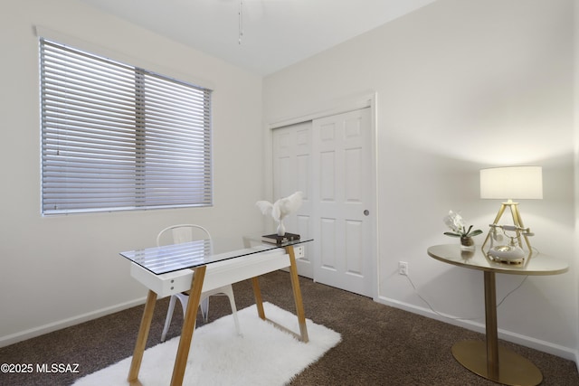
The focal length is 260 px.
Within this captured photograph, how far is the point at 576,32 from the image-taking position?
160 centimetres

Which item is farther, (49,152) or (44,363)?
(49,152)

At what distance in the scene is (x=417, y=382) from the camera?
1.50 metres

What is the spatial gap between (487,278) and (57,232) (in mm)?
3171

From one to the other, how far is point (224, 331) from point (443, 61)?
2826 mm

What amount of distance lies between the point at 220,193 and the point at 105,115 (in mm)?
1378

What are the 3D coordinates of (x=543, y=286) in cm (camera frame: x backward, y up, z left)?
(-178, -64, -174)

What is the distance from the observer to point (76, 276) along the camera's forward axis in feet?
7.20

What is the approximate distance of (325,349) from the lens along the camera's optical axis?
1788mm

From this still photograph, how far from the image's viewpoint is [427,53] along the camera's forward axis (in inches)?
89.1

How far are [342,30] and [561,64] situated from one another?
68.6 inches

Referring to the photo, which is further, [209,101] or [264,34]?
[209,101]

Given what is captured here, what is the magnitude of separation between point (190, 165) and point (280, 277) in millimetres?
1754

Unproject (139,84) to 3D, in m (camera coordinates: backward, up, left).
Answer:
(-2.59, 1.08, 1.49)

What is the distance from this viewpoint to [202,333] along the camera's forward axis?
1979mm

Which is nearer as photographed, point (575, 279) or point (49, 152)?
point (575, 279)

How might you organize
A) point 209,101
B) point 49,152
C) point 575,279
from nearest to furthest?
point 575,279
point 49,152
point 209,101

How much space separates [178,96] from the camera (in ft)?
9.49

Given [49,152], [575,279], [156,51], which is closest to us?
[575,279]

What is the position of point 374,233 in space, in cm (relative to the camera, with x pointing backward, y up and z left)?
(-258, -40, -85)

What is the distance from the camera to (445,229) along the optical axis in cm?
219

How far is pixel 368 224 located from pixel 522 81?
5.38 ft

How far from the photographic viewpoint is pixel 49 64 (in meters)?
2.09
